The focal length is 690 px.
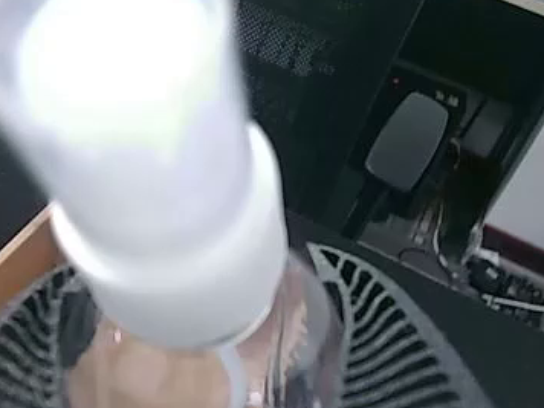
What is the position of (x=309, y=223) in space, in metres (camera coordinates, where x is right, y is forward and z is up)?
(0.029, 0.544, -0.015)

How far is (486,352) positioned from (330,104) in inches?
13.19

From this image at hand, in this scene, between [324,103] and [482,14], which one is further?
[482,14]

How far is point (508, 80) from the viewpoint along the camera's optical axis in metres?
1.697

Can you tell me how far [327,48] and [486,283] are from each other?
120.8 centimetres

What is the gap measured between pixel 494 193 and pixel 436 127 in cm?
103.2

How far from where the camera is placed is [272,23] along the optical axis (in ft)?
2.217

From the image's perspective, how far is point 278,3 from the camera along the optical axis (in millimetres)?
663

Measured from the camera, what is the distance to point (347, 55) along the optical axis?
68.7 cm

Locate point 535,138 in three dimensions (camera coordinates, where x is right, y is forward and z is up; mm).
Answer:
(647, 1747, 164)

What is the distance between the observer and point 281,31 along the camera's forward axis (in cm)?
68.0

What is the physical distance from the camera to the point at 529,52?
5.395 ft

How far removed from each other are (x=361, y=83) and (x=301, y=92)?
0.205ft

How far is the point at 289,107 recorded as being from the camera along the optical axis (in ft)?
2.407

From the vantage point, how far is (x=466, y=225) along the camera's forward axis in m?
1.891

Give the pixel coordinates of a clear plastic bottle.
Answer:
(133,118)
